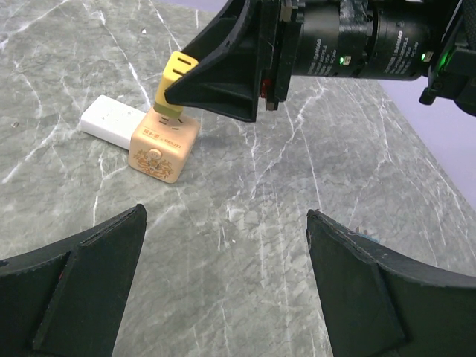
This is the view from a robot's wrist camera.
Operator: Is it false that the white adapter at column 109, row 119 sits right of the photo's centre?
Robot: Yes
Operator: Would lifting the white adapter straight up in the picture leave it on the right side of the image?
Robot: No
